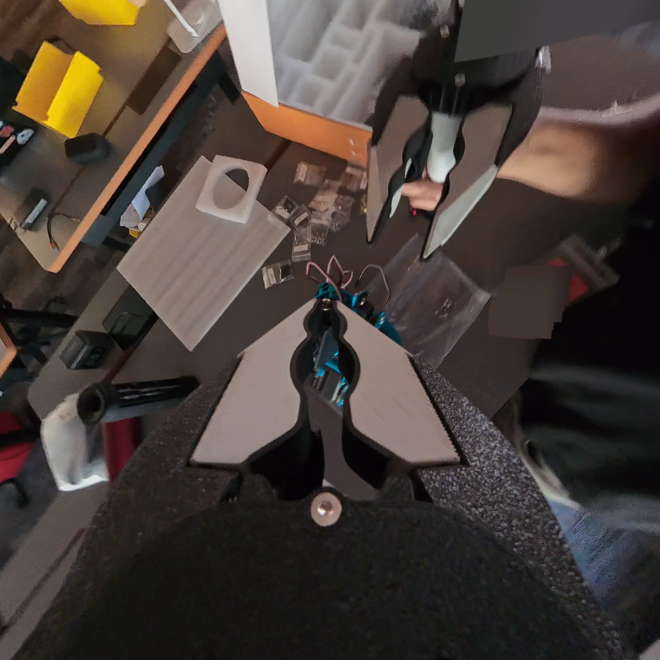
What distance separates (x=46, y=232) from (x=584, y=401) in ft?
5.523

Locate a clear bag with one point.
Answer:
[436,296]

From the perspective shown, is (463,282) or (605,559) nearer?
(463,282)

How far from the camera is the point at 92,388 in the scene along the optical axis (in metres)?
0.378

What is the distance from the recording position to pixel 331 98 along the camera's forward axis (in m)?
0.457

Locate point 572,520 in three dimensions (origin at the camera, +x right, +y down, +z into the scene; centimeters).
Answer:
(98.4, 77.6, 112.5)

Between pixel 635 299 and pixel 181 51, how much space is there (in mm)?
1470

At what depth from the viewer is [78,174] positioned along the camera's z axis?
1.080 meters

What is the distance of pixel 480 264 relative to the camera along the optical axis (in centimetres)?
43.4

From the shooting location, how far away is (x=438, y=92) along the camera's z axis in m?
0.179

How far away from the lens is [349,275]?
0.485 metres

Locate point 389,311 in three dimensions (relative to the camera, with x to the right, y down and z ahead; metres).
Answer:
(0.099, -0.030, 0.462)

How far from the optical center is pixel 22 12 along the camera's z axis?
274.8cm

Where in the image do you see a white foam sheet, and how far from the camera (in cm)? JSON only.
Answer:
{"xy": [200, 264], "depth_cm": 56.4}

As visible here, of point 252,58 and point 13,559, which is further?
point 13,559

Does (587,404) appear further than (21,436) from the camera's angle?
No

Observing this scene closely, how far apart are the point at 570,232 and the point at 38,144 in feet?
6.078

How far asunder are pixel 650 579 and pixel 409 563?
5.844ft

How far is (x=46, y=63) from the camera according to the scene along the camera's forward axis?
1.066m
